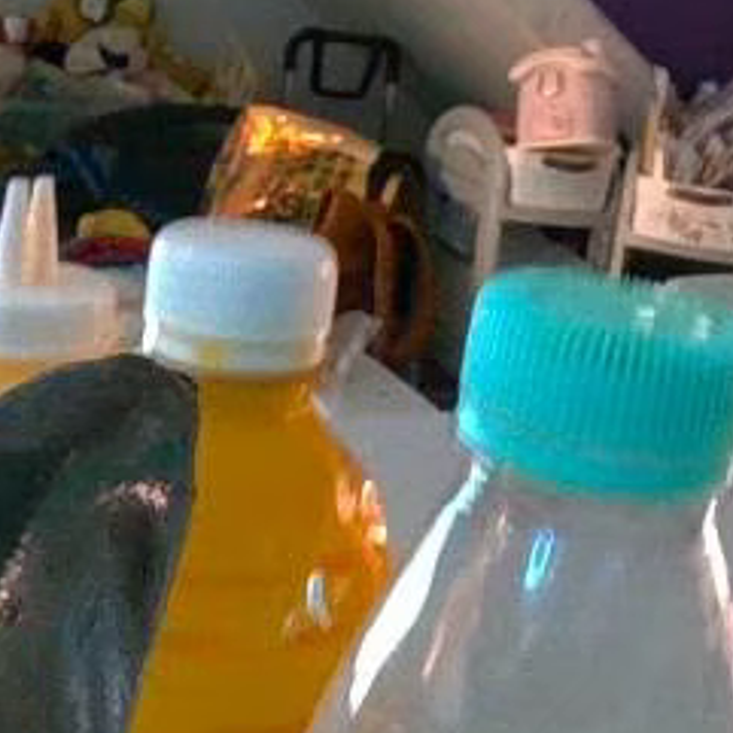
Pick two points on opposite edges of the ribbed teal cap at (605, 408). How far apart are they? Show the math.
True span: about 2.1 cm
Edge pixels: (589, 490), (630, 284)
Apparent span = sqrt((630 - 589)^2 + (490 - 284)^2) = 210 px
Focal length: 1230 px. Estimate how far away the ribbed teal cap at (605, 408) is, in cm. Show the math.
Depth = focal length * true span / apparent span = 1230 * 2.1 / 210 = 12.3 cm
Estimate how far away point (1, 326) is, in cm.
24.4
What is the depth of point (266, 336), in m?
0.184
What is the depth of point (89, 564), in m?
0.075
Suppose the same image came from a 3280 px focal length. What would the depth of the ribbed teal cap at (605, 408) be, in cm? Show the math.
Depth = focal length * true span / apparent span = 3280 * 2.1 / 210 = 32.8 cm
